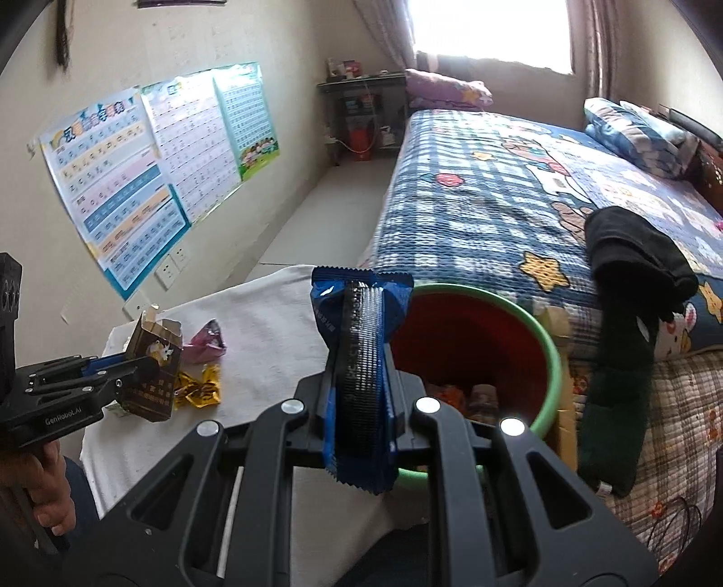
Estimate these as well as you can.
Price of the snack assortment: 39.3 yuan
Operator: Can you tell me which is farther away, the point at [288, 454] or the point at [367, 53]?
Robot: the point at [367, 53]
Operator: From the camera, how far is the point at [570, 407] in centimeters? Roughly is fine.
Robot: ~19 centimeters
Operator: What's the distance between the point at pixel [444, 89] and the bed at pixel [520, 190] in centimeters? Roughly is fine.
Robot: ~141 centimeters
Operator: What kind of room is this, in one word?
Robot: Bedroom
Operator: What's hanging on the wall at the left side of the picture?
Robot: Those are colourful educational posters.
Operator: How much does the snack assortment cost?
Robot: The snack assortment costs 39.3 yuan.
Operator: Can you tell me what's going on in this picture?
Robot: A hand-held gripper holds a shiny blue wrapped packet in a bedroom, with a round tub, a white-covered surface and a bed with patterned bedding in view.
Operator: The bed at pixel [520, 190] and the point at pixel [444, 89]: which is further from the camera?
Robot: the point at pixel [444, 89]
